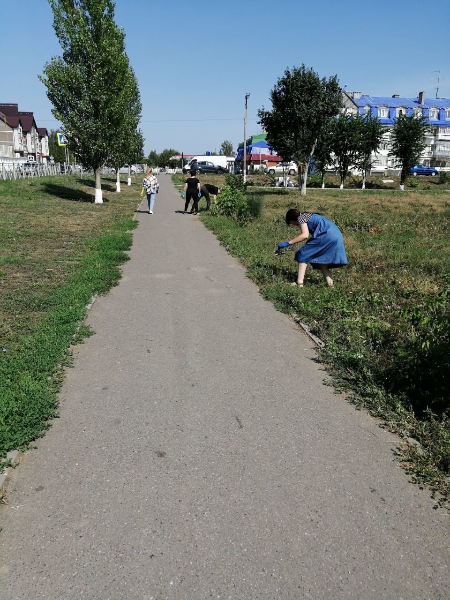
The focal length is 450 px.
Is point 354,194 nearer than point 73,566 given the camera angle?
No

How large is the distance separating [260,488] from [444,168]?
8728 cm

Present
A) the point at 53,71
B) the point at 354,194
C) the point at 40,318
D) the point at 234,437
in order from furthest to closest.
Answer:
the point at 354,194 > the point at 53,71 > the point at 40,318 > the point at 234,437

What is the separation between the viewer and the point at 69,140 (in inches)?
846

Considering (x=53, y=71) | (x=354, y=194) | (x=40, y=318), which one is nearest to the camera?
(x=40, y=318)

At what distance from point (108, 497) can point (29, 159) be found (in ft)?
224

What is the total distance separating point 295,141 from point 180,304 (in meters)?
28.2

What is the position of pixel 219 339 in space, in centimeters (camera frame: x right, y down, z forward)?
(-7, 48, 551)

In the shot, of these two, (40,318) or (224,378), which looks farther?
(40,318)

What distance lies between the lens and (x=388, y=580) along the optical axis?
88.6 inches

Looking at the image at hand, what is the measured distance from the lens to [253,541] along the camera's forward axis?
8.04ft

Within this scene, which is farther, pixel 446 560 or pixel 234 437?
pixel 234 437

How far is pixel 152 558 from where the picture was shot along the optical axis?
2.32 metres

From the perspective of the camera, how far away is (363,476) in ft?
9.95

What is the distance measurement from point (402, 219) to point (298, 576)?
57.3 feet

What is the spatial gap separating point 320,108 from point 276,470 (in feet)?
105

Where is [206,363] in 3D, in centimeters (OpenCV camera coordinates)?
(-19, 68, 479)

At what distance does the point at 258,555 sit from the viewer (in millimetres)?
2355

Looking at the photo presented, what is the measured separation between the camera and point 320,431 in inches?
141

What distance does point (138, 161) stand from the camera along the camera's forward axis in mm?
40562

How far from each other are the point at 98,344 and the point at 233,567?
11.0 feet

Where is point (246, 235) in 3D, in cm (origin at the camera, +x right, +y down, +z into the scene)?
(64, -193, 1337)

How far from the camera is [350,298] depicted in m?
6.87
